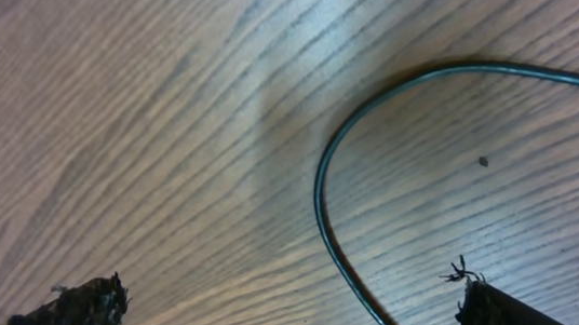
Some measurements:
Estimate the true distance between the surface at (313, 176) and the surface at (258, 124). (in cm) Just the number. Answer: 4.1
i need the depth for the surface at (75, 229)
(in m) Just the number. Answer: 0.244
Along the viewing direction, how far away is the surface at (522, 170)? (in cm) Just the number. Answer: 16.5
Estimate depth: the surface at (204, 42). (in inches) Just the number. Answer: 7.1
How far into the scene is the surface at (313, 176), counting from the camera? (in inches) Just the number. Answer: 7.5
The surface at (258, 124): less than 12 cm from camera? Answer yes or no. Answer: No
